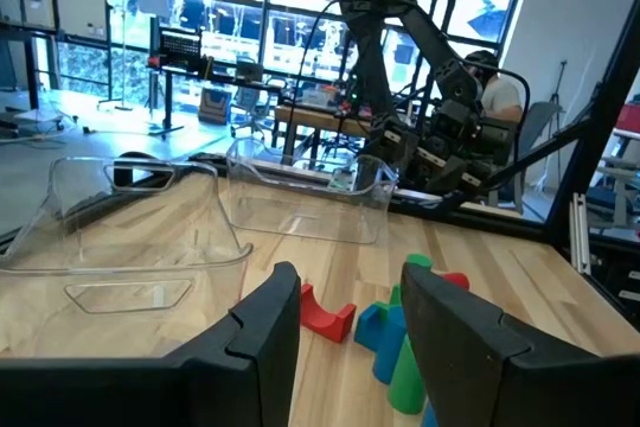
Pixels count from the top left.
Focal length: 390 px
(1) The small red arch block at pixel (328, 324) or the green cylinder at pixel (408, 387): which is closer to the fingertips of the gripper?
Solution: The green cylinder
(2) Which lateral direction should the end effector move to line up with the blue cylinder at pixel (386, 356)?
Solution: Right
